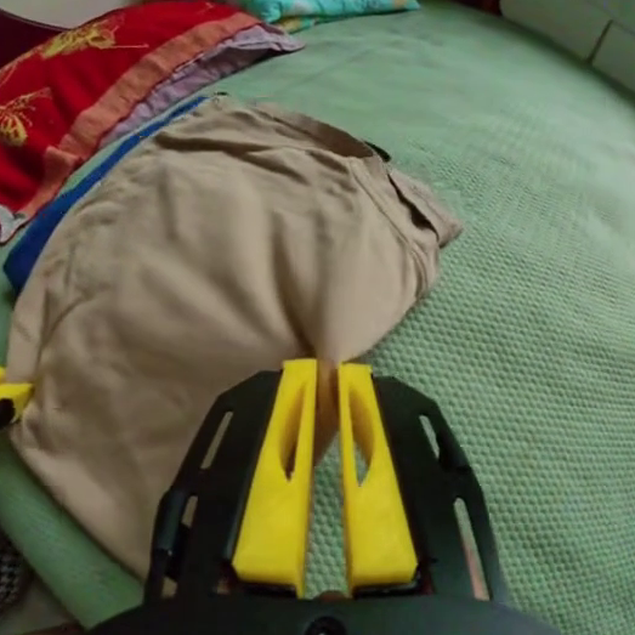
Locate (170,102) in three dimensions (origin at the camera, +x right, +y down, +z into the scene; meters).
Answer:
(-0.190, -0.284, 0.378)

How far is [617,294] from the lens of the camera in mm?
229

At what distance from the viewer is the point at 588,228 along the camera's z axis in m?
0.267

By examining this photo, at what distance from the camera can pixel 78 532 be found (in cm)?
16.3

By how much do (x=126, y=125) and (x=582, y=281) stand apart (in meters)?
0.508

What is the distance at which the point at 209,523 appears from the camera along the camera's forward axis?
0.061m

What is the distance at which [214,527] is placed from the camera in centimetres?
6.0

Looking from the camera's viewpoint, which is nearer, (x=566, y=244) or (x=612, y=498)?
(x=612, y=498)

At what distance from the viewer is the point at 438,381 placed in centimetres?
19.5

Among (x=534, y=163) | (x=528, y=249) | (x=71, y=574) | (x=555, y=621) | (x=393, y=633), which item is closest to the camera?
(x=393, y=633)

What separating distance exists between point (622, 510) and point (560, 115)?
541 millimetres

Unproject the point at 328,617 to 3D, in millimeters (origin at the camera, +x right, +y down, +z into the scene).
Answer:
(1, 47, 40)

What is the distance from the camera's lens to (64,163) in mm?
297

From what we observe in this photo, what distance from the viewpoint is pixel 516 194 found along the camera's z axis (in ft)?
0.918

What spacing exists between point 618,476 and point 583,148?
426 mm

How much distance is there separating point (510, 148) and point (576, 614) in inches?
17.02

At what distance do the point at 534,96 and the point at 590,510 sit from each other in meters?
0.585

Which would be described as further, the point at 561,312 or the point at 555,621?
the point at 561,312

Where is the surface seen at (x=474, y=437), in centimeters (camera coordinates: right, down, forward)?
(9.4, 7.0, 18.0)

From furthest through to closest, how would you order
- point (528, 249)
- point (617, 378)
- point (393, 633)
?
1. point (528, 249)
2. point (617, 378)
3. point (393, 633)

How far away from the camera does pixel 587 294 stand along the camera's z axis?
227 mm

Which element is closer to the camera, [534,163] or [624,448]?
[624,448]

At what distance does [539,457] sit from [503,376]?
0.058 m
